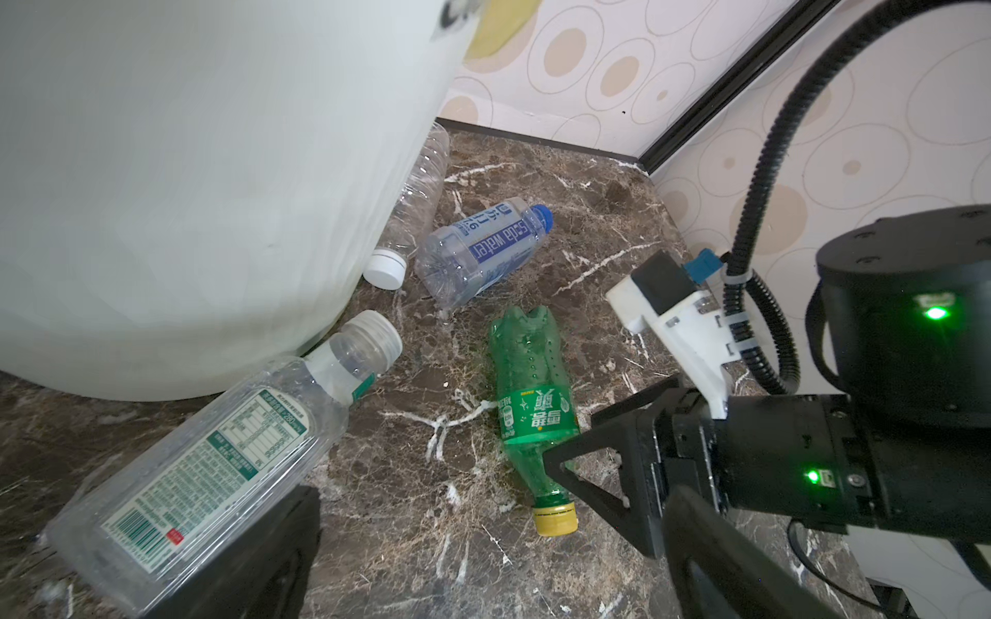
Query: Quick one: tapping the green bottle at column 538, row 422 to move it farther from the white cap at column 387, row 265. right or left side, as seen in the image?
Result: left
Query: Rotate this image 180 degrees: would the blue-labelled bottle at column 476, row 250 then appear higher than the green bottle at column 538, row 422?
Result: no
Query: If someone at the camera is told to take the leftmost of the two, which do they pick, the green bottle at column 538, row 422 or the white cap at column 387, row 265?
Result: the white cap
